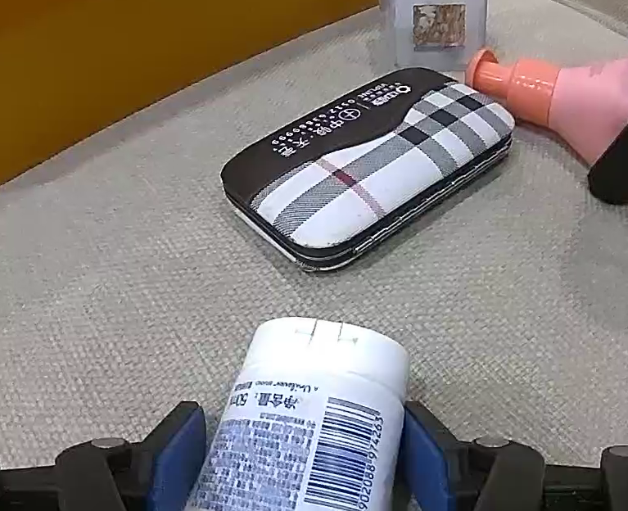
[INFO] the spot at x=228, y=63 depth (from camera): 29.2 centimeters
[INFO] the spot at x=356, y=307 range from camera: 18.0 centimeters
[INFO] the spot at x=504, y=270 depth estimate: 18.6 centimeters
